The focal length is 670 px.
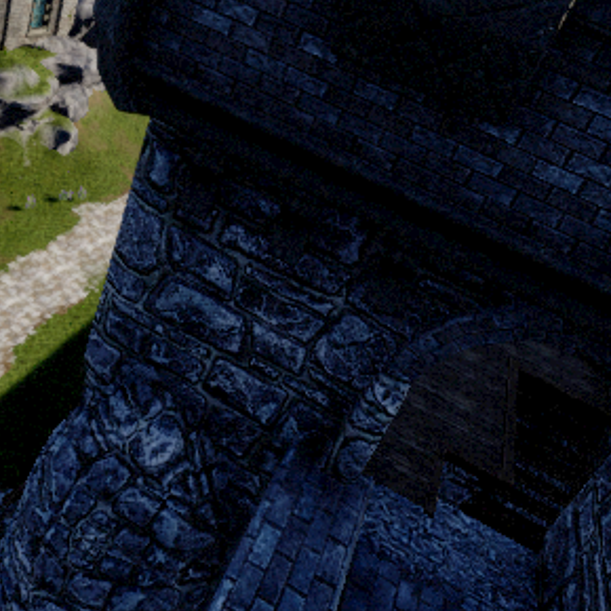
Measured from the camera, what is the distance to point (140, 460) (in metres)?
7.96

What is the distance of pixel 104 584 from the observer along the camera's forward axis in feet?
28.6

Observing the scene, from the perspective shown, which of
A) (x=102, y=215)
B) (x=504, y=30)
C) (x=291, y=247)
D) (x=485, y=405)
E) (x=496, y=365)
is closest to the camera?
(x=504, y=30)

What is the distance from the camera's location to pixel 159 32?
5.39 meters

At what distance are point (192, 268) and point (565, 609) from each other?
5.77 metres

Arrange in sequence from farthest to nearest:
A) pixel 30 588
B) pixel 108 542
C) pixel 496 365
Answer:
pixel 496 365 > pixel 30 588 > pixel 108 542

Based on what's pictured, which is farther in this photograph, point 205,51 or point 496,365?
point 496,365

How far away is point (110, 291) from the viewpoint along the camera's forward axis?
762cm

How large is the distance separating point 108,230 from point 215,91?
23800 mm

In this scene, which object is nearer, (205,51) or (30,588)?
(205,51)

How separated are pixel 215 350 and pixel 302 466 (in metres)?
1.51

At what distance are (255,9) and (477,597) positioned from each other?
24.5ft

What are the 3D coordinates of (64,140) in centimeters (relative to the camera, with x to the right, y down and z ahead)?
(-1130, -778, 2994)

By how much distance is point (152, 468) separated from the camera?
8.00 meters

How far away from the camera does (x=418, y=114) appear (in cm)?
511

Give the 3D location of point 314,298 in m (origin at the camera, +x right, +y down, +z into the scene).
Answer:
(0.07, -0.12, 6.77)

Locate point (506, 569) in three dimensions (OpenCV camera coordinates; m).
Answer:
(2.56, 3.31, 9.56)

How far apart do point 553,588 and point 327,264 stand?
529 centimetres

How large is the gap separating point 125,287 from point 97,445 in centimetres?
199

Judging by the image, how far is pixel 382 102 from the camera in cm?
514

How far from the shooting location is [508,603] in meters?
9.15

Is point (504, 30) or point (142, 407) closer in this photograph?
point (504, 30)

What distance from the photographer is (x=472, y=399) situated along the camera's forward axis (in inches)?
479
